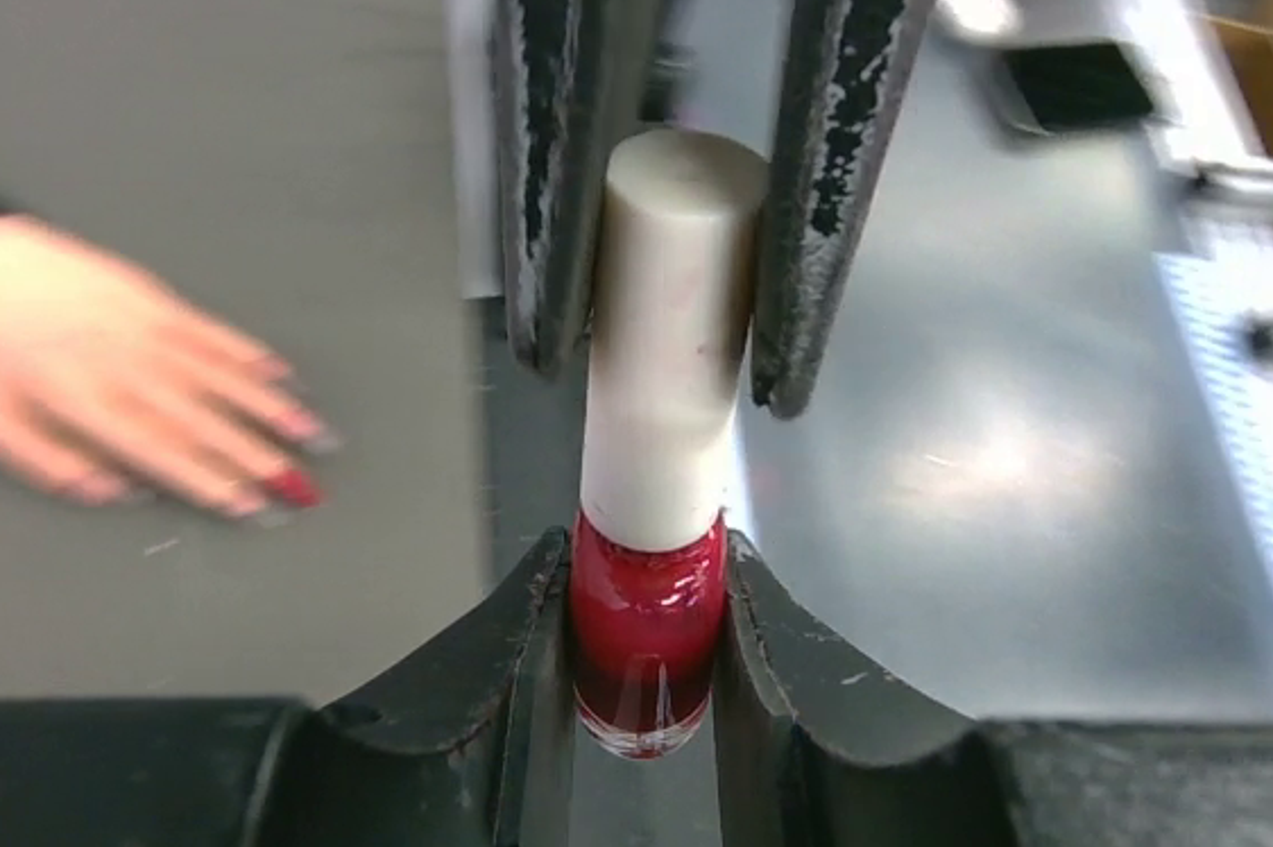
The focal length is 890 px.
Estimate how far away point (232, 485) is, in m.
0.362
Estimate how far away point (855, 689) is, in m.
0.084
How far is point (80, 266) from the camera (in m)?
0.354
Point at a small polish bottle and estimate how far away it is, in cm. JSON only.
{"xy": [685, 191], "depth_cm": 7.3}
